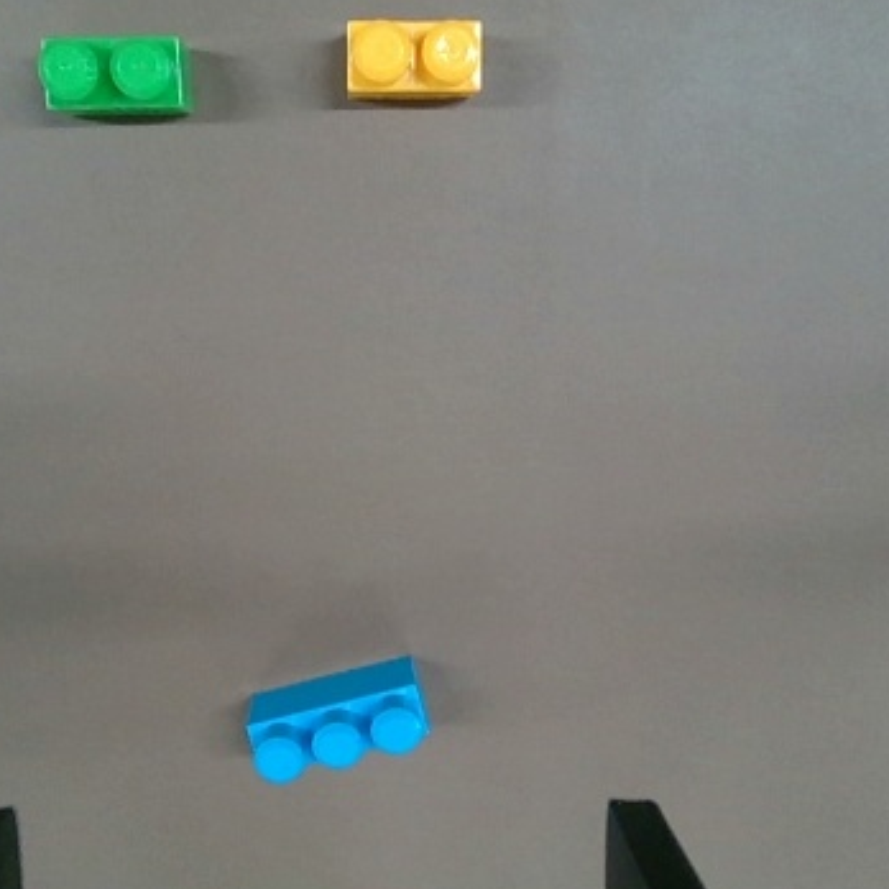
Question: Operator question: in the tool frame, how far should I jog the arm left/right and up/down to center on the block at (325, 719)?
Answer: Move the gripper 2.0 cm left and 11.2 cm down.

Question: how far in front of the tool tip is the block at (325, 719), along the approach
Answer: Looks like 35.0 cm.

